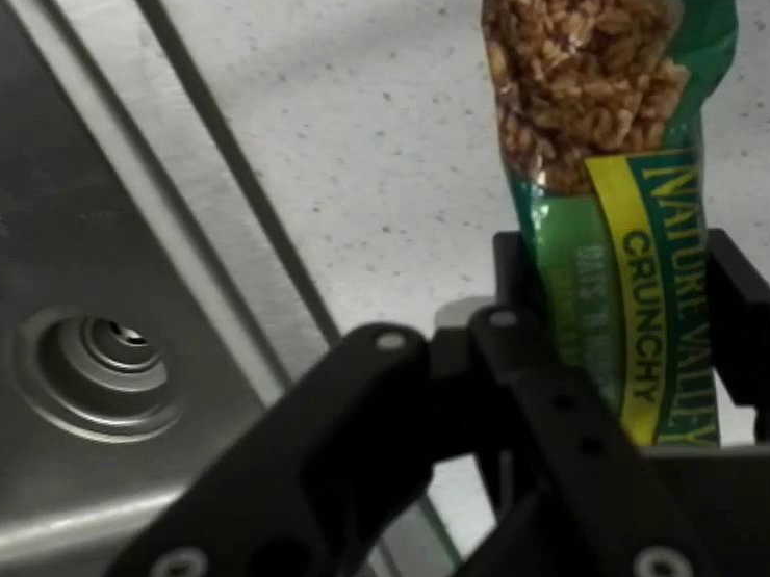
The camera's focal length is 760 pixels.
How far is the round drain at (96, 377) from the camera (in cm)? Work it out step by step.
Real span ≈ 10.3 cm
Edges: (17, 361), (174, 393)
Span in the image = √((174 - 17)² + (393 - 361)²) = 160 px
Distance from the camera = focal length · real span / span in the image = 760 · 10.3 / 160 = 48.9 cm
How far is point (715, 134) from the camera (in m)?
0.272
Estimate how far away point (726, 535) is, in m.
0.082
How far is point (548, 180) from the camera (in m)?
0.146
